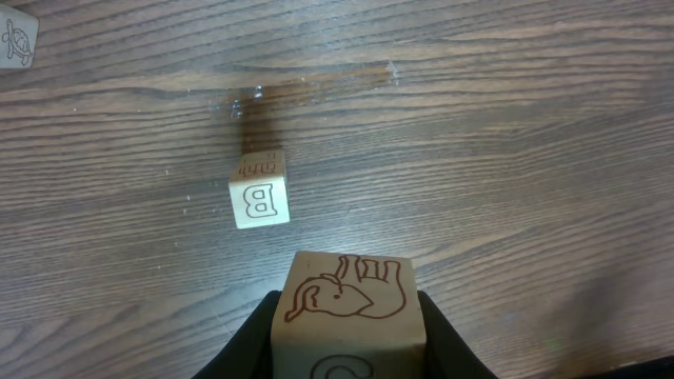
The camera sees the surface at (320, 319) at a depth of 7.3 cm.
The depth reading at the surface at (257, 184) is 18.6 cm.
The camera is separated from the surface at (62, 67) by 20.5 cm.
